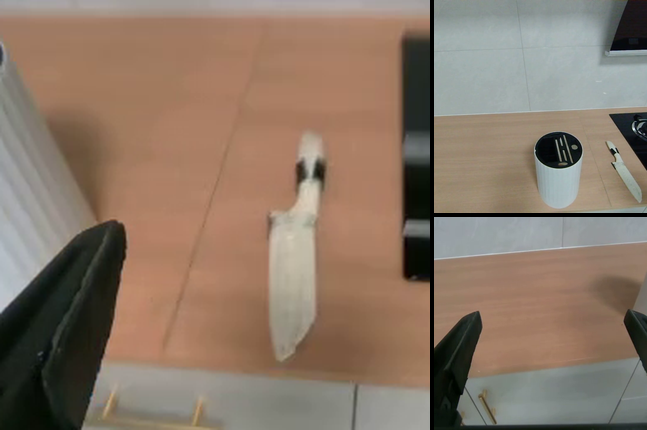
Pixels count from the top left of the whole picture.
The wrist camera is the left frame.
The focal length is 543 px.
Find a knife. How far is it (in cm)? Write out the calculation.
Pixel: (294, 263)
Opposite edges: (267, 245), (316, 248)
Size in the image = √((316 - 267)² + (248 - 245)²) = 49 px
Actual size ≈ 4.5 cm
Depth = focal length × actual size / size in the image = 543 × 4.5 / 49 = 49.9 cm
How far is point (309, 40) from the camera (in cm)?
72.7
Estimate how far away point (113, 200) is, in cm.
56.8
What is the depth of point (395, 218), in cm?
52.9
